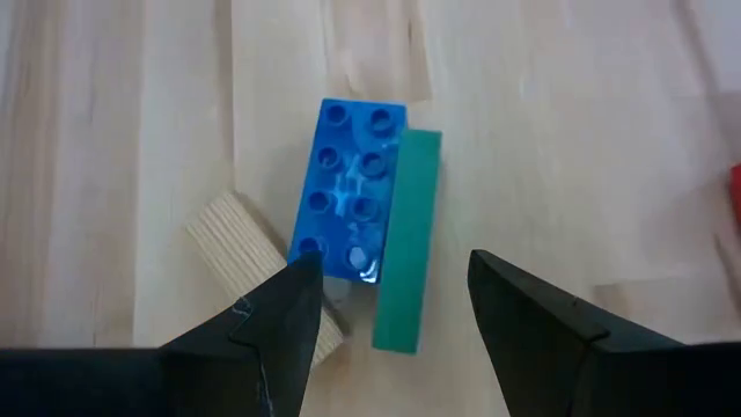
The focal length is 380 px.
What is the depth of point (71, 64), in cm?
17.6
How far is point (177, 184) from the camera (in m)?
0.157
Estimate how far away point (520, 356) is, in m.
0.079
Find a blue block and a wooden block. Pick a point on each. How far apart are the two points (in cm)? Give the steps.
Blue block: at (351, 173), depth: about 12.4 cm
Wooden block: at (240, 254), depth: about 13.6 cm
Offset in the image plane: about 5.0 cm
Depth offset = 13.6 - 12.4 = 1.2 cm
Distance = sqrt(offset in the image plane^2 + depth offset^2) = sqrt(5.0^2 + 1.2^2) = 5.1 cm
